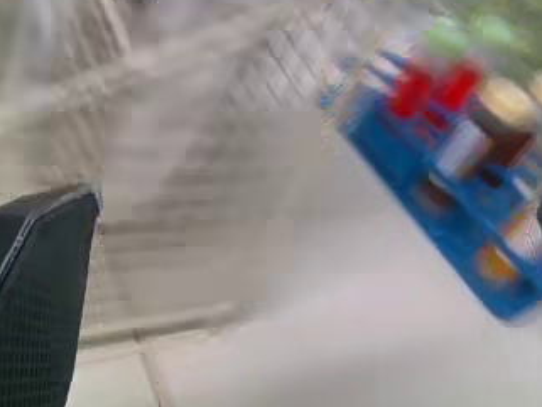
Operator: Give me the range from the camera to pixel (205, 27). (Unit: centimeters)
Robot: 19.6cm
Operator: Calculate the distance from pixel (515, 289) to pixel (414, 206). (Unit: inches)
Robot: 3.4in
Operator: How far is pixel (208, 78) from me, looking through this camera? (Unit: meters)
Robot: 0.211m
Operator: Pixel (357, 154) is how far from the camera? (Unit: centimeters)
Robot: 49.6cm
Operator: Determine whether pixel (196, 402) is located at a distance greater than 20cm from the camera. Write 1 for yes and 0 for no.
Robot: 1
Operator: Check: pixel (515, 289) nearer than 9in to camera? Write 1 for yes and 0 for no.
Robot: 0
